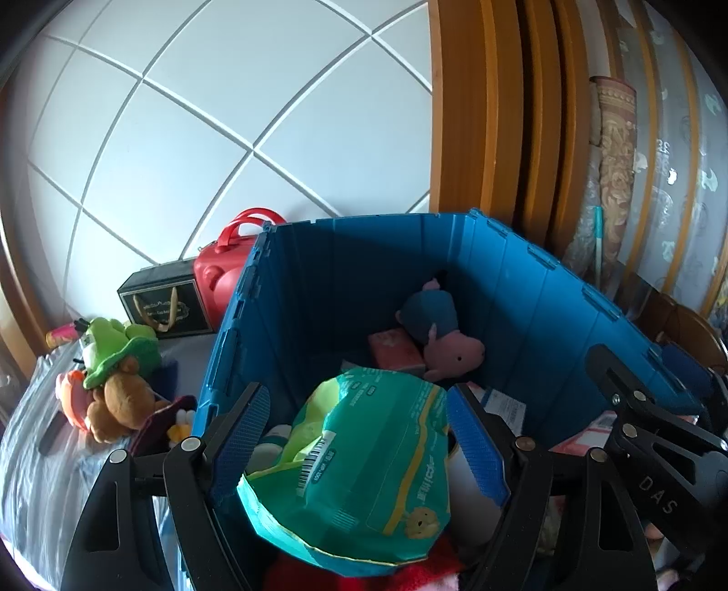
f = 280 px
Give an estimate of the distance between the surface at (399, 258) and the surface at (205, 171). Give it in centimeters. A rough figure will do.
The distance is about 53 centimeters.
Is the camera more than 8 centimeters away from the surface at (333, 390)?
yes
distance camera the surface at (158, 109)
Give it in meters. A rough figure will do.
That's 0.43 meters.
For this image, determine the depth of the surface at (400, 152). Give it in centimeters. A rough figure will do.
63 centimeters or so.
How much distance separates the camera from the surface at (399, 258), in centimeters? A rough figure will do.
It's about 53 centimeters away.
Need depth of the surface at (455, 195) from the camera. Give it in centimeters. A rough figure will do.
Maybe 61 centimeters.
